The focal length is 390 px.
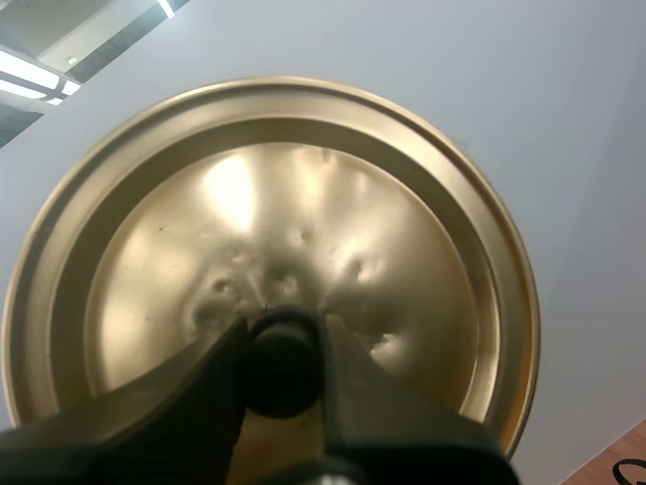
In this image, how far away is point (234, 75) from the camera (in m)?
0.38

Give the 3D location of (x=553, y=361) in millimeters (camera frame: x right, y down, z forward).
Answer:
(302, 162, 526)

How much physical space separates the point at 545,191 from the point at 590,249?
0.11 metres

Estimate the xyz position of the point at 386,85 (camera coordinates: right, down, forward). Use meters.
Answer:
(0.058, -0.162, 0.408)

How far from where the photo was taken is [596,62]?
1.452ft

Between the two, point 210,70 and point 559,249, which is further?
point 559,249

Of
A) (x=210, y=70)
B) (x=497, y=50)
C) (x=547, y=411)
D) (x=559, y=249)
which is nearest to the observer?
(x=210, y=70)

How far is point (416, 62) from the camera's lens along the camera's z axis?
40.9 cm

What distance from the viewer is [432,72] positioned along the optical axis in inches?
16.29

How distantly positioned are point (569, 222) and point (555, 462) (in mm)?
358

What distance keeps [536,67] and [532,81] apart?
0.050ft

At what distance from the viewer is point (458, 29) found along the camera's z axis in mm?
409

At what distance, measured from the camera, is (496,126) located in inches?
17.25

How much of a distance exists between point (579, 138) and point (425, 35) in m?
0.22

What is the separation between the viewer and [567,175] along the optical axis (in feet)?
1.53

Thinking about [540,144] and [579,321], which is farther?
[579,321]

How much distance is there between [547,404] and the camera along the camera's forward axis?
54.1 cm

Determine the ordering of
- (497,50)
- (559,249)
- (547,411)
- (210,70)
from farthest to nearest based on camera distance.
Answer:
(547,411) > (559,249) > (497,50) > (210,70)

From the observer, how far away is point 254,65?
38.3cm

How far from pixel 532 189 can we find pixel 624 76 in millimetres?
166

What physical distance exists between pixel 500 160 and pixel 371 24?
205 millimetres

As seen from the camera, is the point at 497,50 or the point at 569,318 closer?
the point at 497,50

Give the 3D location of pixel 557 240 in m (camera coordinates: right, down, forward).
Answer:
(0.283, 0.000, 0.485)
